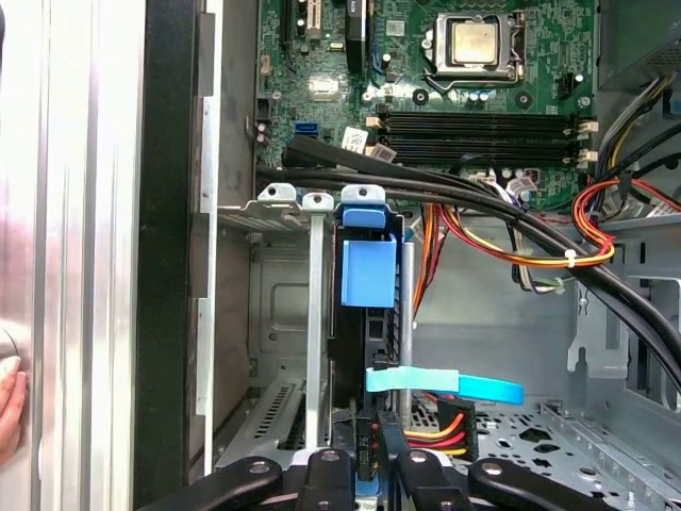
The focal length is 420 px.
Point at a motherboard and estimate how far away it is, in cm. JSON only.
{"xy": [441, 84], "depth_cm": 30.6}
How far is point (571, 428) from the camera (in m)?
0.268
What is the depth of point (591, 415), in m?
0.299
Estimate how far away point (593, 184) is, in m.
0.280
